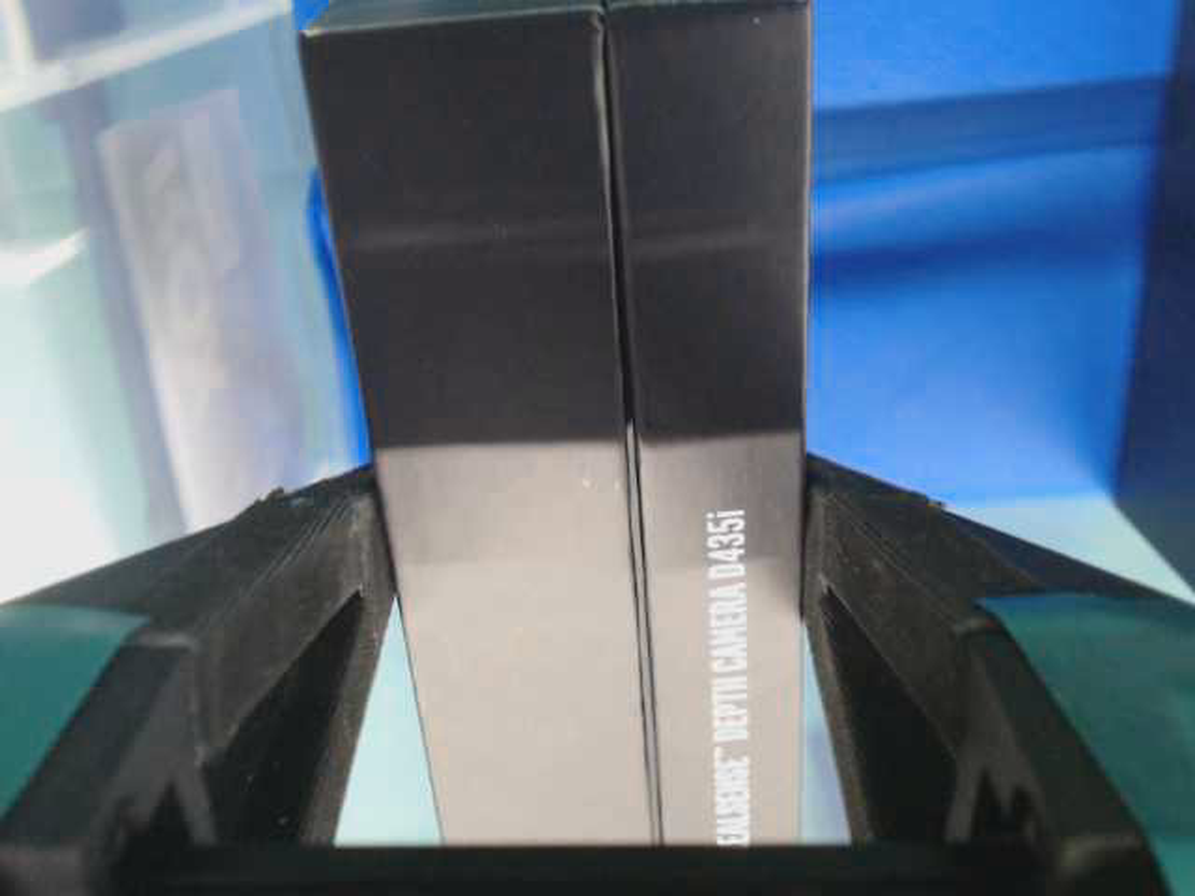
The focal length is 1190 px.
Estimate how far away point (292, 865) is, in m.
0.079
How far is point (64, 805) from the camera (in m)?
0.082
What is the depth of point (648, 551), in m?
0.148
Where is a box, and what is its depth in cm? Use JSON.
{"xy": [706, 75], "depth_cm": 12.3}
